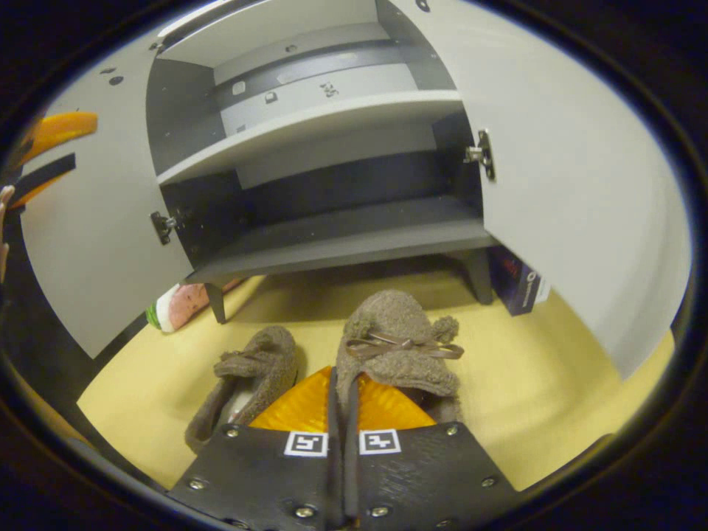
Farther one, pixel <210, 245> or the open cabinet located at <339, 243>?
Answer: pixel <210, 245>
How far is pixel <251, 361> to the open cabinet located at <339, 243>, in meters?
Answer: 0.204 m
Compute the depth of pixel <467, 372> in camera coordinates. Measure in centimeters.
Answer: 21.4 cm
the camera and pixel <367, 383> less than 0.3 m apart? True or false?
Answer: true
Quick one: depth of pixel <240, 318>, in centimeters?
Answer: 40.2 cm
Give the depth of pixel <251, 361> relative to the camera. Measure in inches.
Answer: 7.9 in
